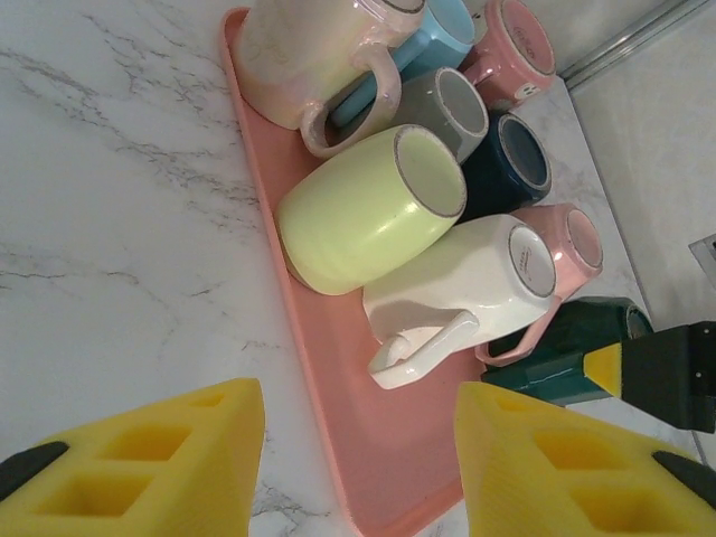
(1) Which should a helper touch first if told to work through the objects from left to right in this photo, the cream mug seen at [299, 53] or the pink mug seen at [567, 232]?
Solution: the cream mug
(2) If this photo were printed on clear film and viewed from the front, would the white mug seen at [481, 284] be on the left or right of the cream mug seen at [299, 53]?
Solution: right
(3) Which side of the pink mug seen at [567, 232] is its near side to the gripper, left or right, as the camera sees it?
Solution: left
